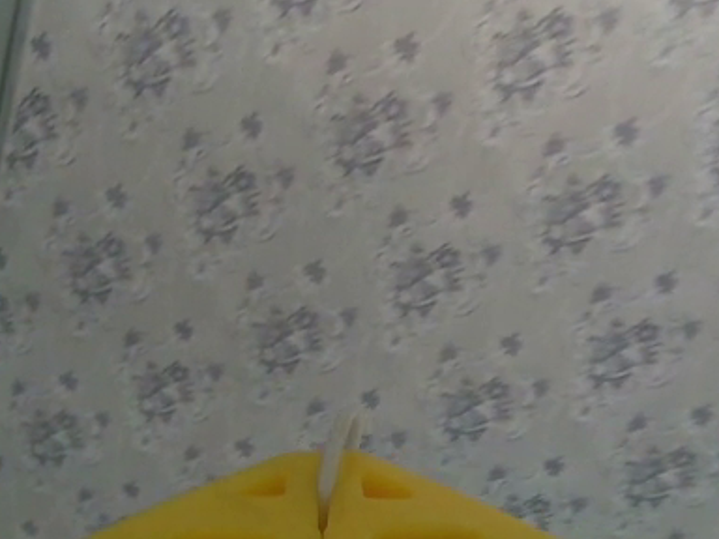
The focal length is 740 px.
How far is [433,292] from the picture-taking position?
0.407 meters

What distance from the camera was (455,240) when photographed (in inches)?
15.51

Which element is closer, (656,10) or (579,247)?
(656,10)

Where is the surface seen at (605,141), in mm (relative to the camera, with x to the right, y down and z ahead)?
(121, -64, 368)

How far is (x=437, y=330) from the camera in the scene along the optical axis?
41.7 cm

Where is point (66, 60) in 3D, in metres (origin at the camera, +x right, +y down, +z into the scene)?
(-0.151, -0.108, 0.363)

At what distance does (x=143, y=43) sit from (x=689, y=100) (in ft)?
0.884

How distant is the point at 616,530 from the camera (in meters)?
0.468

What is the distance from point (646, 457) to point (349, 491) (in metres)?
0.407

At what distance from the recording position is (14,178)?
1.284 feet

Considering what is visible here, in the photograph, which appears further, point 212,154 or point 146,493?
point 146,493

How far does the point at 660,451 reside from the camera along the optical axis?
0.442 metres

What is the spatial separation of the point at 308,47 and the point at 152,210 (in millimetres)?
124

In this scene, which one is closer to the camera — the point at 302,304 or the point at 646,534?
the point at 302,304

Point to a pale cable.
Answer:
[339,438]

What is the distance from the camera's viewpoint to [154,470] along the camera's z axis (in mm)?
470

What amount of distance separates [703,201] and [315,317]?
21.1 cm

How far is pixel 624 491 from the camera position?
0.455 m
